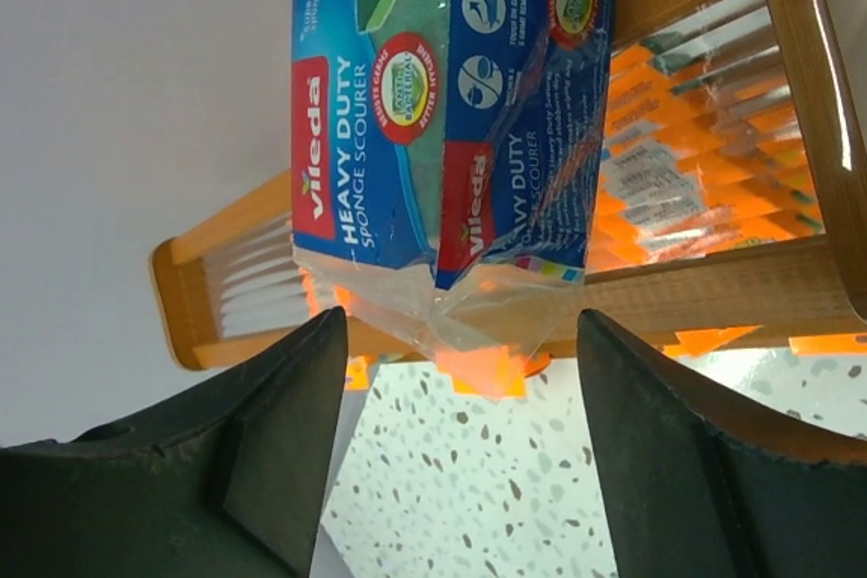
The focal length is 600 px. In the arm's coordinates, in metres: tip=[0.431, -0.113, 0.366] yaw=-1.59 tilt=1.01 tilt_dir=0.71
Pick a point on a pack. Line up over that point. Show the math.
Pack: pixel (456, 77)
Going straight down, the gripper lands at: (558, 295)
Offset right in the picture: about 0.003 m
Offset up in the picture: about 0.059 m
Picture right, in the arm's axes = (cos(yaw), sin(yaw)) = (cos(-1.59), sin(-1.59)) = (-0.019, -1.000)
Picture up, in the arm's axes = (-sin(yaw), cos(yaw)) = (1.000, -0.019)
Move = offset right * picture right + offset up * picture up = 0.003 * (-0.019, -1.000) + 0.059 * (1.000, -0.019) = (0.059, -0.004) m
Target = tip + move = (0.431, -0.113) + (0.059, -0.004) = (0.490, -0.117) m
Distance to move = sqrt(0.059^2 + (-0.004)^2) = 0.059 m
Already lined up (within 0.02 m)? 0.059 >= 0.02, so no
